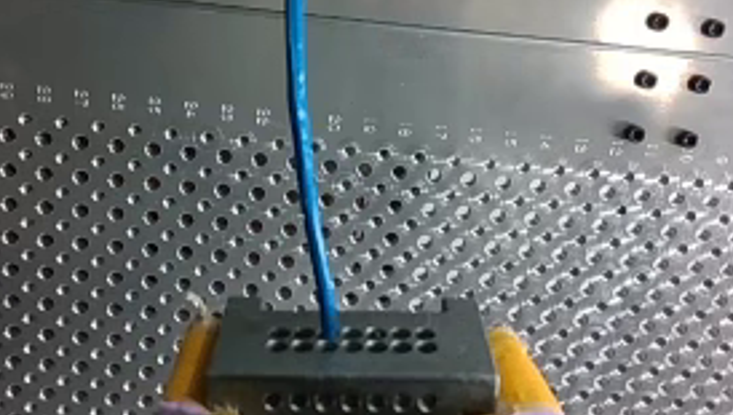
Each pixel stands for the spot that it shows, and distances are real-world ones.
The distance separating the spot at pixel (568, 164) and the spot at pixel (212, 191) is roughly 0.203 meters.
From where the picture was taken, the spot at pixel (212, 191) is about 0.458 meters away.
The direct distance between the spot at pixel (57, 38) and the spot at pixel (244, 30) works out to 0.100 meters.
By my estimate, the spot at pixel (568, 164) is 0.462 meters from the camera.
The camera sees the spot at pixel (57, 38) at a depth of 0.431 meters.
